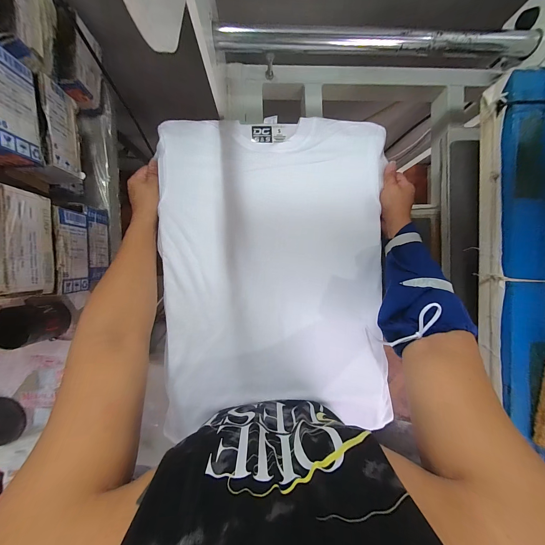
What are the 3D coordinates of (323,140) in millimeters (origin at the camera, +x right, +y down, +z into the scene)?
(94, -245, 443)

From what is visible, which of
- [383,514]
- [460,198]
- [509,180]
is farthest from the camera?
[460,198]

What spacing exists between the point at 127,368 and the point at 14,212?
0.881 feet

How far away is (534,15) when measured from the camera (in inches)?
15.94

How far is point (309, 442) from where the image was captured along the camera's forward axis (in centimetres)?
24.7

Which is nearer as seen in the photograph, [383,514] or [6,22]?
[383,514]

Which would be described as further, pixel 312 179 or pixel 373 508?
pixel 312 179

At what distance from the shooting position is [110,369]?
27.8 centimetres

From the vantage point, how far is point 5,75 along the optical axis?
0.337 meters

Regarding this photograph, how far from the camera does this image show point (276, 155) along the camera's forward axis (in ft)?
1.427

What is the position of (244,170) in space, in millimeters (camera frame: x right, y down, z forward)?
(-50, -183, 428)

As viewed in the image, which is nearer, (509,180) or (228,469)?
(228,469)

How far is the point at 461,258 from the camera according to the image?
0.454 metres

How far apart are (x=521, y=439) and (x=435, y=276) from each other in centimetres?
21.2

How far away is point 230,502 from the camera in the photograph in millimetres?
183

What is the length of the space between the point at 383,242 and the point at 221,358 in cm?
37.7

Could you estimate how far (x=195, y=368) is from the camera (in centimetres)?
43.6

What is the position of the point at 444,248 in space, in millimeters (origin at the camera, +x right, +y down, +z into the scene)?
(354, -48, 490)

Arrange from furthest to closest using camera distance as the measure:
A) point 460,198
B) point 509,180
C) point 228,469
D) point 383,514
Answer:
point 460,198, point 509,180, point 228,469, point 383,514

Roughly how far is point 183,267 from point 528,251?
53.4cm

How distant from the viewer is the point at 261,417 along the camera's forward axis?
315mm

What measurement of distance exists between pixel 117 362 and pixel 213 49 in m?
0.487

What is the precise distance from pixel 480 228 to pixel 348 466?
0.403 m
